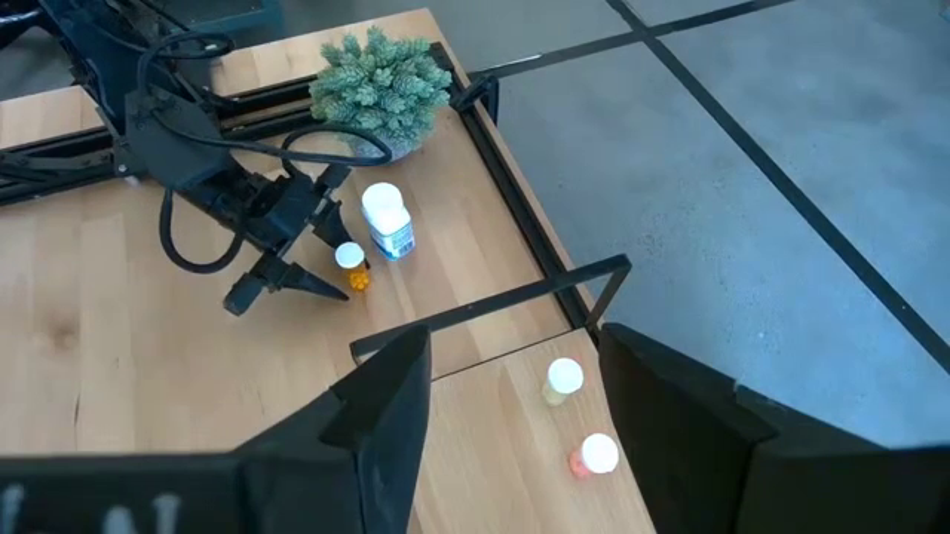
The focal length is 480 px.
With pixel rows counted downward from the top edge, which has the larger row number, the white bottle at <383, 208> or the white cap at <598, 450>?
=> the white cap
If someone at the camera is told to take the rightmost of the two, which do they pick, the white bottle at <383, 208> or the white cap at <598, 450>?
=> the white cap
If the white cap at <598, 450> tows the white bottle at <383, 208> behind it, which way is the pair heading in the image, left or right?
=> right
